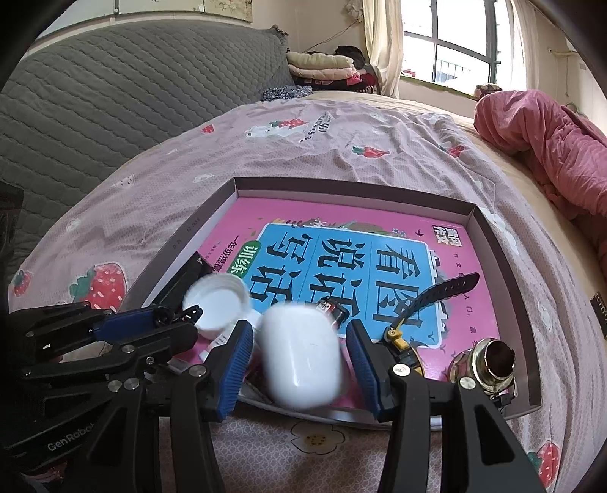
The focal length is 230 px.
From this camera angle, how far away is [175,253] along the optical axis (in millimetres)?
196

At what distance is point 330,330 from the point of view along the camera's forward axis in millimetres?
120

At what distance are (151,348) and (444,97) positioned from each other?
3.06 metres

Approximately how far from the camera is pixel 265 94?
1054 mm

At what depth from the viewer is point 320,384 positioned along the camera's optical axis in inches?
3.91

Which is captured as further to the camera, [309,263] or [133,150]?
[133,150]

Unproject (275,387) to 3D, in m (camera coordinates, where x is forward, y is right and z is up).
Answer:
(0.094, -0.012, -0.055)

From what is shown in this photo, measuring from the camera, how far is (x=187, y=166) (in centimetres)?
38.2

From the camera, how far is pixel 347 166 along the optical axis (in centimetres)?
33.9

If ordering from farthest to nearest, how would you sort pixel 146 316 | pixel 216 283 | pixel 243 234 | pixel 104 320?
1. pixel 243 234
2. pixel 216 283
3. pixel 146 316
4. pixel 104 320

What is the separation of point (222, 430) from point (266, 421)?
29 mm

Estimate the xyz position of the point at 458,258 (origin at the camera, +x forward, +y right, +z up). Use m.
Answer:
(0.190, 0.153, 0.006)

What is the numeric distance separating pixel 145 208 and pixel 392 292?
0.34 meters

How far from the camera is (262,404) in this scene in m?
0.10

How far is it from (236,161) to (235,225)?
203 mm

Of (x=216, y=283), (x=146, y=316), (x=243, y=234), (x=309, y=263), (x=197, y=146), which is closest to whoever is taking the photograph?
(x=146, y=316)

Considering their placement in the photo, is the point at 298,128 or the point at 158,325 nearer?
the point at 158,325

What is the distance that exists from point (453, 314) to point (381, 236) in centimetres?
10.3

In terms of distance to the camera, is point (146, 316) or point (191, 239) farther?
point (191, 239)

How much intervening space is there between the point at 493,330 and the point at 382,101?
1.38 meters

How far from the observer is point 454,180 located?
1.016ft

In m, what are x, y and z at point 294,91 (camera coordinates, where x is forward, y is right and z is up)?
(1.093, -0.043, 1.029)

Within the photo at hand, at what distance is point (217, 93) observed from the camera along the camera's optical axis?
2.478 ft
